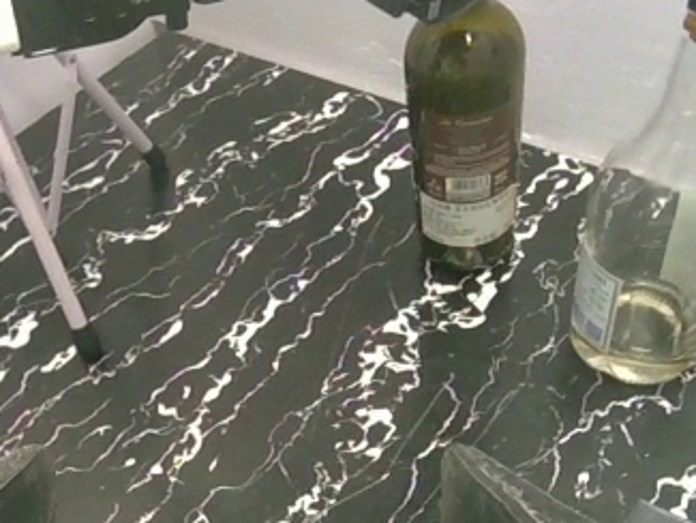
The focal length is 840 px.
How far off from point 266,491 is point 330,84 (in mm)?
478

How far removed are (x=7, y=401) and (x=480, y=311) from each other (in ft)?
1.190

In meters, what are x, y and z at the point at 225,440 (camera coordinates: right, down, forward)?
(-0.084, 0.124, 0.569)

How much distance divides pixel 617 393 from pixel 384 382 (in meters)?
0.155

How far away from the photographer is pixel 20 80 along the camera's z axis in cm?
90.9

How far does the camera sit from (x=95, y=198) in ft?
2.563

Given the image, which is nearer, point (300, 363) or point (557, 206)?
point (300, 363)

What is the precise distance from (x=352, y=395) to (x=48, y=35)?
0.335 m

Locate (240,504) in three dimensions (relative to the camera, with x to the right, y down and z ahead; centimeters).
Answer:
(-6.9, 15.8, 53.0)

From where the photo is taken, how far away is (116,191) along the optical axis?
787mm

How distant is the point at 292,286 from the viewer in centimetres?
67.3

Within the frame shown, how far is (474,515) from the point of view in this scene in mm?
128

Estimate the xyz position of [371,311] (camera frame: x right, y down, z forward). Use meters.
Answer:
(0.017, 0.039, 0.646)

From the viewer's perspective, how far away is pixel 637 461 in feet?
1.754

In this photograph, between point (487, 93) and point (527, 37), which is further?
point (527, 37)

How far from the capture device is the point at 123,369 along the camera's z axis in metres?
0.623

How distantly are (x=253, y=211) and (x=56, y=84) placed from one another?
0.357 m

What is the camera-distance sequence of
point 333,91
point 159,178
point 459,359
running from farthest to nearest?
1. point 333,91
2. point 159,178
3. point 459,359

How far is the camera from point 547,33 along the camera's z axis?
721 mm

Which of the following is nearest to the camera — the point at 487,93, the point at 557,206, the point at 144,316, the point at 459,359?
the point at 487,93

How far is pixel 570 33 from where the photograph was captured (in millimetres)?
709

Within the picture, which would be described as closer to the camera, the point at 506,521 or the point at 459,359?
the point at 506,521

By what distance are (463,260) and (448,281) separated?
0.066ft
